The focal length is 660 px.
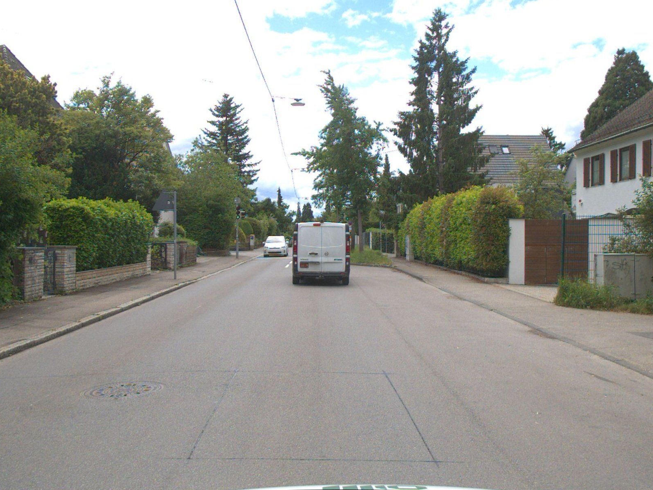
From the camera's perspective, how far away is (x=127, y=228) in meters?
20.5

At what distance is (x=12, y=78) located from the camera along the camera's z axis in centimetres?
2143

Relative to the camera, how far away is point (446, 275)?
25.0m

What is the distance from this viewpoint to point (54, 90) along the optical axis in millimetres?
23165

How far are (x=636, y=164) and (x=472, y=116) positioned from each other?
16064 mm

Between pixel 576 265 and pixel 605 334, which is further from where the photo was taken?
pixel 576 265

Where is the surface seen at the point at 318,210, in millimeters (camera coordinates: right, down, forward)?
(-808, -3241, 63912)

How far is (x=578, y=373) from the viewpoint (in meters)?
7.79

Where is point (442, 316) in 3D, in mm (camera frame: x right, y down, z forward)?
(2351, 1380, 13289)

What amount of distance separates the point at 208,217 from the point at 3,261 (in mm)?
34547

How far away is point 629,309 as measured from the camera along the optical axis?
13.9m

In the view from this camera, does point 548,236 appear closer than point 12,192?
No

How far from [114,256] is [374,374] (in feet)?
46.8

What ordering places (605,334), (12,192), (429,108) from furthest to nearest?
1. (429,108)
2. (12,192)
3. (605,334)

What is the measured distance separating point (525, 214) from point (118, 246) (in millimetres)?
15255

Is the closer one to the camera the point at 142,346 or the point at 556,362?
the point at 556,362

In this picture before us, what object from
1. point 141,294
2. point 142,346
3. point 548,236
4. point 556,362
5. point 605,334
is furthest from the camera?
point 548,236

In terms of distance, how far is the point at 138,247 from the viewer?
2242cm

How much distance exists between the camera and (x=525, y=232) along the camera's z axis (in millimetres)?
21802

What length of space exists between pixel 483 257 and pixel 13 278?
14311 millimetres

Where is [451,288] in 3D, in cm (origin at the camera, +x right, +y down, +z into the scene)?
(387, 129, 2037)

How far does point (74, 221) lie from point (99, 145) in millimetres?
16998

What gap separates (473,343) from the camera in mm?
9949
